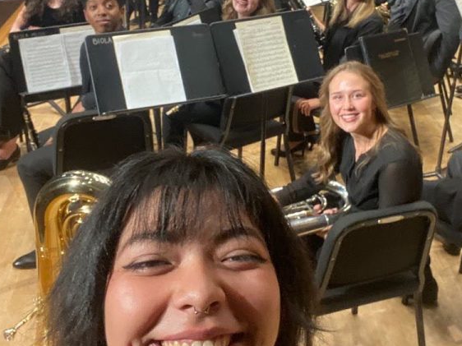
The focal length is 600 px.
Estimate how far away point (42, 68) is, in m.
3.215
